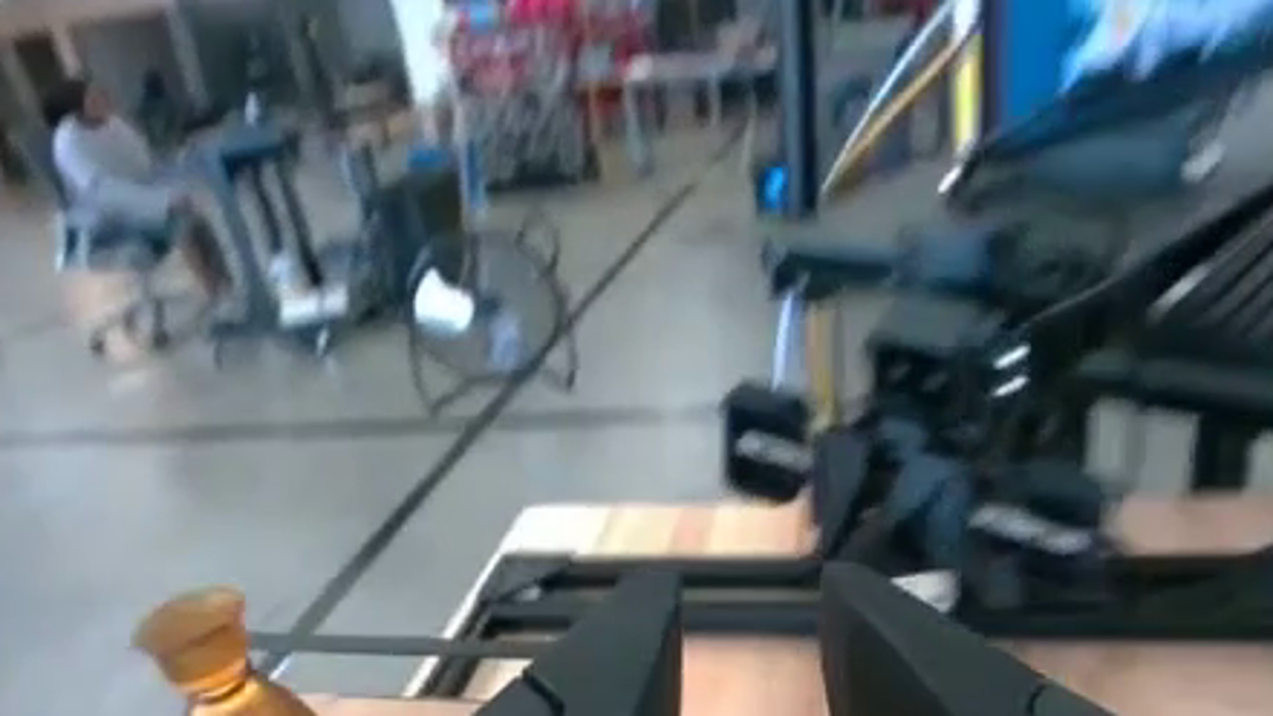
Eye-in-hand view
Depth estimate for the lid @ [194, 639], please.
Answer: The camera is 33.3 cm from the lid @ [194, 639].
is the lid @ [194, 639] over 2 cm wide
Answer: Yes
